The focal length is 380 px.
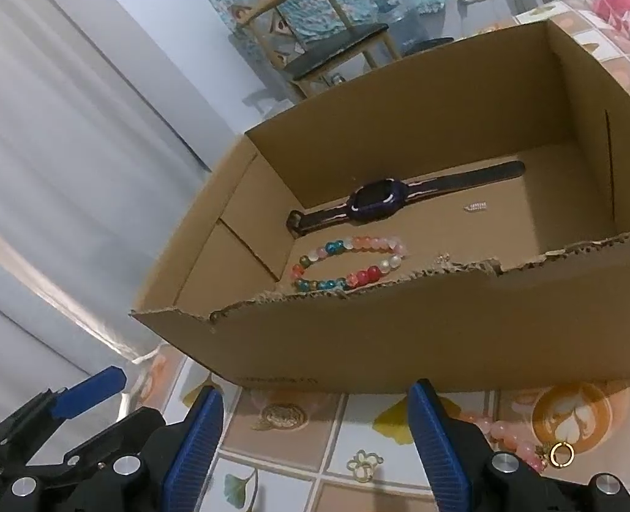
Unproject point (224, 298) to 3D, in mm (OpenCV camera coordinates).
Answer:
(-71, 33, 290)

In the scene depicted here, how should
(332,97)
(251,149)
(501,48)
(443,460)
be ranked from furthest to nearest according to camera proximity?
1. (251,149)
2. (332,97)
3. (501,48)
4. (443,460)

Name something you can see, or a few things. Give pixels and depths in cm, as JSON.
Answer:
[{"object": "small flower-shaped charm", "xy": [363, 463], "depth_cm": 19.0}]

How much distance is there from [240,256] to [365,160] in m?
0.14

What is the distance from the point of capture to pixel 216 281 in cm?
28.6

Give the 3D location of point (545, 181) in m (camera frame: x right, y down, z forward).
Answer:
(0.175, -0.062, 0.246)

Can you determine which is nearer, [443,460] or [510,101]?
[443,460]

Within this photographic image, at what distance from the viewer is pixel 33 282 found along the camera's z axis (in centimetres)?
100.8

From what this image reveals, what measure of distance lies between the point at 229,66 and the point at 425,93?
1713 millimetres

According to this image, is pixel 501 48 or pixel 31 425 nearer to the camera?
pixel 31 425

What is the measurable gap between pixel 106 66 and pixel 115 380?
169.5cm

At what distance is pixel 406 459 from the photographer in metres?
0.18

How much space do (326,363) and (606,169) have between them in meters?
0.21

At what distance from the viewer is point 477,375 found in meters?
0.17

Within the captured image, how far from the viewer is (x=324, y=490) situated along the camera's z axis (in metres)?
0.19

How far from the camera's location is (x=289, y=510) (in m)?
0.19

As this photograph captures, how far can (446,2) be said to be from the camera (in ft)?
4.56

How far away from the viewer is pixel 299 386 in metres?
0.24
